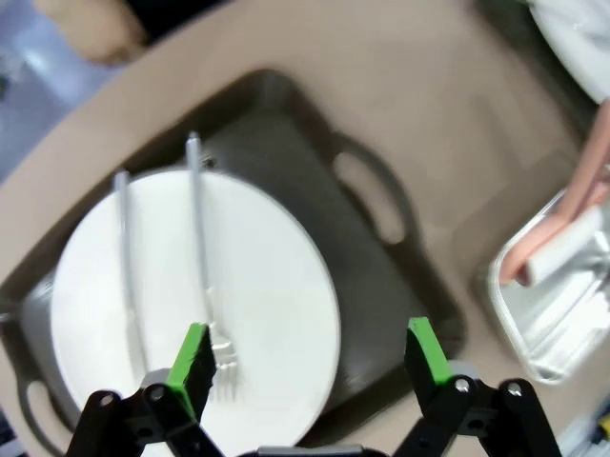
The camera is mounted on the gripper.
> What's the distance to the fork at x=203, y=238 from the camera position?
258 mm
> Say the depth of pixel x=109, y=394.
87 mm
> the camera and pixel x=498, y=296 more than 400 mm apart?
nope
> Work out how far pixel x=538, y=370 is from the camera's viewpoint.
248 mm
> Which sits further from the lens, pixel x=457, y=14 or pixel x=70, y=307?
pixel x=457, y=14
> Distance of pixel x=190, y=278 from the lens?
260 mm
